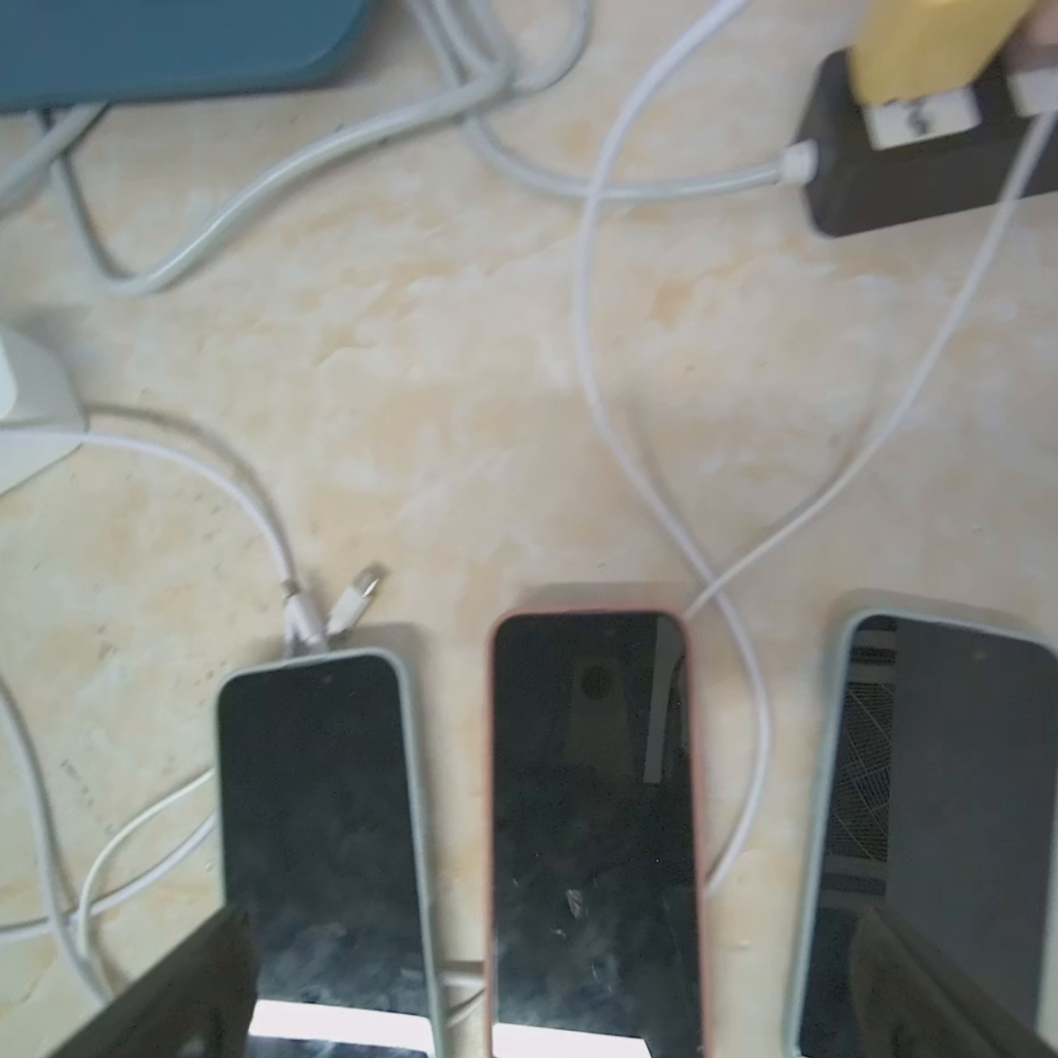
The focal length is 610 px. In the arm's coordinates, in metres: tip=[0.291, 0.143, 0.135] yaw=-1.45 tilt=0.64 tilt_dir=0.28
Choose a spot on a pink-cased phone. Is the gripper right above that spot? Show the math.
Pink-cased phone: at (592, 822)
Where the gripper would land: (600, 781)
Gap right in the picture ≈ -0.003 m
Gap up in the picture ≈ -0.013 m
Picture right, in the arm's axes = (cos(yaw), sin(yaw)) = (cos(-1.45), sin(-1.45)) = (0.121, -0.993)
Picture up, in the arm's axes = (-sin(yaw), cos(yaw)) = (0.993, 0.121)
Move = gap right · picture right + gap up · picture up = -0.003 · (0.121, -0.993) + (-0.013) · (0.993, 0.121) = (-0.013, 0.001) m
Goal = tip + move = (0.291, 0.143) + (-0.013, 0.001) = (0.278, 0.144) m
Length of the move = √((-0.013)² + 0.001²) = 0.013 m
Lined up (within 0.02 m)? 0.013 < 0.02, so yes
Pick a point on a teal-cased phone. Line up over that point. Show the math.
Teal-cased phone: at (321, 822)
Where the gripper would land: (600, 781)
Gap right in the picture ≈ -0.100 m
Gap up in the picture ≈ -0.016 m
Picture right, in the arm's axes = (cos(yaw), sin(yaw)) = (cos(-1.45), sin(-1.45)) = (0.121, -0.993)
Picture up, in the arm's axes = (-sin(yaw), cos(yaw)) = (0.993, 0.121)
Move = gap right · picture right + gap up · picture up = -0.100 · (0.121, -0.993) + (-0.016) · (0.993, 0.121) = (-0.028, 0.097) m
Goal = tip + move = (0.291, 0.143) + (-0.028, 0.097) = (0.263, 0.240) m
Length of the move = √((-0.028)² + 0.097²) = 0.101 m
Lined up already (within 0.02 m)? 0.101 ≥ 0.02, so no
